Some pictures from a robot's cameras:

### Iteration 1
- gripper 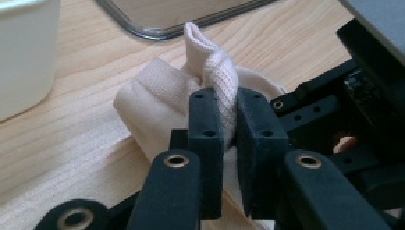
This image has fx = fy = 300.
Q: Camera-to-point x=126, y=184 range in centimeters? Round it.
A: 16cm
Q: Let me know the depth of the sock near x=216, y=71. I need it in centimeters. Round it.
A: 11cm

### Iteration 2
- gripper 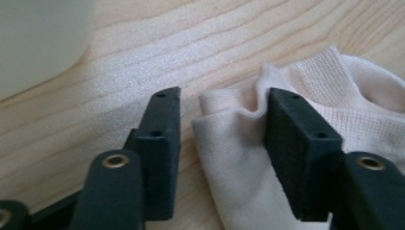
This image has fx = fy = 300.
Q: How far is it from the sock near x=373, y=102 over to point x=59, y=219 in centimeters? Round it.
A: 13cm
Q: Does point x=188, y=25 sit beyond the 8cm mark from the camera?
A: Yes
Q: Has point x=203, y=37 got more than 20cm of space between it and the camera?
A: No

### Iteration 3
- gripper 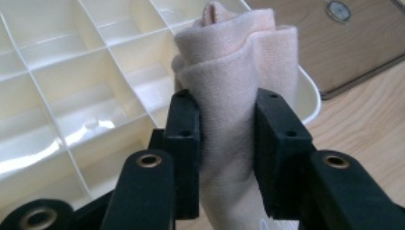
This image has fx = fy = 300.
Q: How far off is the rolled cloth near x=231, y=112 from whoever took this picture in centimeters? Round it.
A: 9cm

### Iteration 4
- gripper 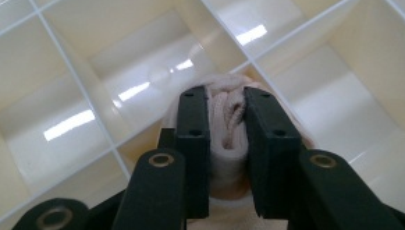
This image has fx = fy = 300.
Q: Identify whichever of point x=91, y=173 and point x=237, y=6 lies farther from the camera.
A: Point x=237, y=6
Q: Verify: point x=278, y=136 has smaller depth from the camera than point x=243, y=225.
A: Yes
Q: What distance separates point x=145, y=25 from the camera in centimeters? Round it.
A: 16cm
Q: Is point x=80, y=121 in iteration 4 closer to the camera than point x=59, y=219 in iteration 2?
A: No
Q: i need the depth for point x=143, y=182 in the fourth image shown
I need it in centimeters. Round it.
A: 6cm
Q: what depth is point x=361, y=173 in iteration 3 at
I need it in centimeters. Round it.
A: 7cm
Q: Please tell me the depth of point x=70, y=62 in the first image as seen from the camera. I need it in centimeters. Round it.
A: 20cm
